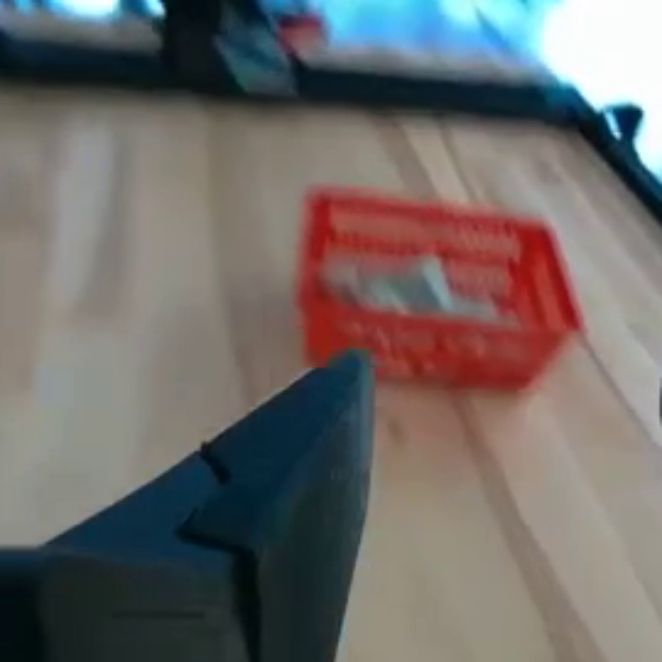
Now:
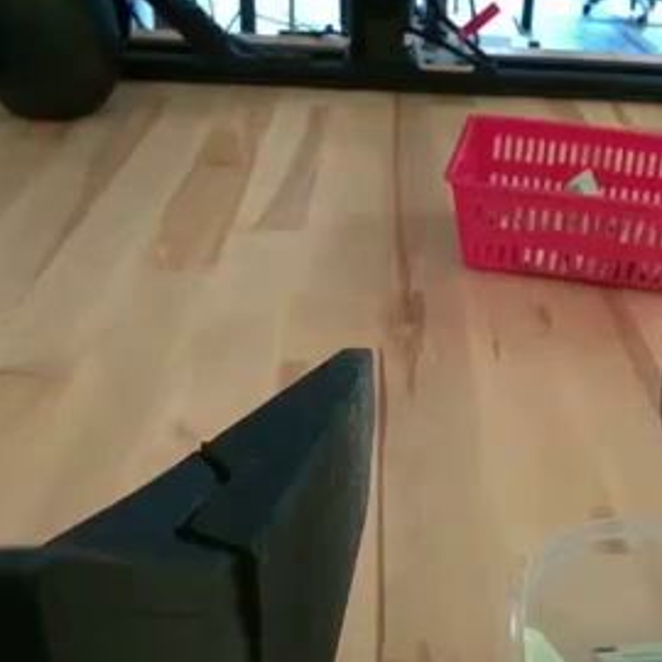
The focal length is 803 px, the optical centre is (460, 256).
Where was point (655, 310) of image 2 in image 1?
[500, 409]
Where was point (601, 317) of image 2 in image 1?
[450, 425]
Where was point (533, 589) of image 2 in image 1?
out of view
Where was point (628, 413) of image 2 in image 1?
[487, 552]
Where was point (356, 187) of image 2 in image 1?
[180, 252]
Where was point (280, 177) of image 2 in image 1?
[90, 240]
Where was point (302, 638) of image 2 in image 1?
on the gripper
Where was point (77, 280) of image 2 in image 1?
out of view
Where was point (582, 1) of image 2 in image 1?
out of view
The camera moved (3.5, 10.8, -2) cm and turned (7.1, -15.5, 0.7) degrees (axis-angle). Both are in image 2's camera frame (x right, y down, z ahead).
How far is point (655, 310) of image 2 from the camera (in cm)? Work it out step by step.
Same point in image 1: (500, 409)
Lens distortion: small
Corrected for the turn = (500, 409) rotated by (-7.1, 15.5, -0.7) degrees = (735, 525)
Parallax in y = 525 - 310 = 215 px
Pixels from centre = 525 - 256 = 269 px
Depth = (focal length * move down - pixels from centre * move ahead) / parallax = (803 * 10.8 - 269 * (-2)) / 215 = (8672.4 - (-538)) / 215 = 9210.4 / 215 = 42.8 cm
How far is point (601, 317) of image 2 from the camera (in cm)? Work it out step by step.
Same point in image 1: (450, 425)
Lens distortion: small
Corrected for the turn = (450, 425) rotated by (-7.1, 15.5, -0.7) degrees = (679, 540)
Parallax in y = 540 - 317 = 223 px
Pixels from centre = 540 - 256 = 284 px
Depth = (focal length * move down - pixels from centre * move ahead) / parallax = (803 * 10.8 - 284 * (-2)) / 223 = (8672.4 - (-568)) / 223 = 9240.4 / 223 = 41.4 cm
